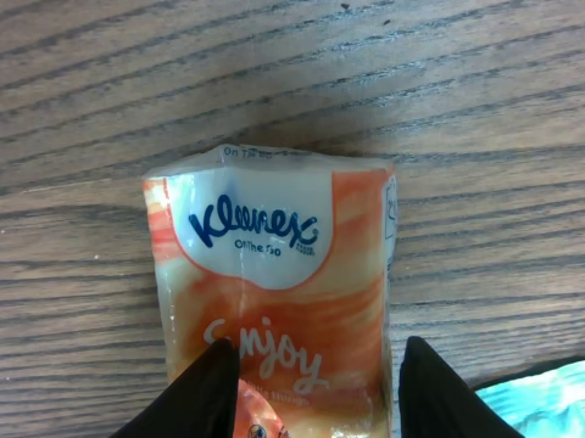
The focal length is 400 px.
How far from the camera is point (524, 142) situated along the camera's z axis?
9.8 centimetres

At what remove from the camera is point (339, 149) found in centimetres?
10.1

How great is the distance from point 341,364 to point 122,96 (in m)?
0.083

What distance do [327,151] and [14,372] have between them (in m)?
0.113

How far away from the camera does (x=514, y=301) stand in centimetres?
10.7

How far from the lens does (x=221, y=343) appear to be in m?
0.085

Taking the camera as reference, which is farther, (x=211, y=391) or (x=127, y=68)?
(x=127, y=68)

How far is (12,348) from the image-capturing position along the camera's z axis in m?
0.119

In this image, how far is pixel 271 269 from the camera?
0.079 metres

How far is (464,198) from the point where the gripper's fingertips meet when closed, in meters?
0.057

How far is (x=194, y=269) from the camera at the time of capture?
8.5 centimetres

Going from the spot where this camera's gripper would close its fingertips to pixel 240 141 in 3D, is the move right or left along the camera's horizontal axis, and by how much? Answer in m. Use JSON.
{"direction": "left", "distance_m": 0.017}

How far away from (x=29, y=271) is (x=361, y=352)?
0.094 m

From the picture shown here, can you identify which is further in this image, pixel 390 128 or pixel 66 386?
pixel 66 386

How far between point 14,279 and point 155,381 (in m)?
0.049

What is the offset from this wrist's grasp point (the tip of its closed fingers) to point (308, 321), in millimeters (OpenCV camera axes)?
(-1, -13, -16)

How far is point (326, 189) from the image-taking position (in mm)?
74

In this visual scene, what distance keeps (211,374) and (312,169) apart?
4.3 centimetres

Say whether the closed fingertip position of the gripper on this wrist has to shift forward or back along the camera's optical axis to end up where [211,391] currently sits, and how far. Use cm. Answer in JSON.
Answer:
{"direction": "back", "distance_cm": 2.4}

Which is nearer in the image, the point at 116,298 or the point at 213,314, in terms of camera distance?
the point at 213,314

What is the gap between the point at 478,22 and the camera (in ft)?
0.304

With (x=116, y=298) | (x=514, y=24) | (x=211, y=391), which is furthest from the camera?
(x=116, y=298)

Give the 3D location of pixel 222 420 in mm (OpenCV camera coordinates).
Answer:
(-14, 41, 81)

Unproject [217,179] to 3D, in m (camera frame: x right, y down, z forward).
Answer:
(-0.015, -0.008, 0.079)

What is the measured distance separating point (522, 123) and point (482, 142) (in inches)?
0.43

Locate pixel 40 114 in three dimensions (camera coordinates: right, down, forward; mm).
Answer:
(-64, -27, 104)

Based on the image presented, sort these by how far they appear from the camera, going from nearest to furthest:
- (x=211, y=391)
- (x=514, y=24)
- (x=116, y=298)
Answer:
(x=211, y=391) → (x=514, y=24) → (x=116, y=298)
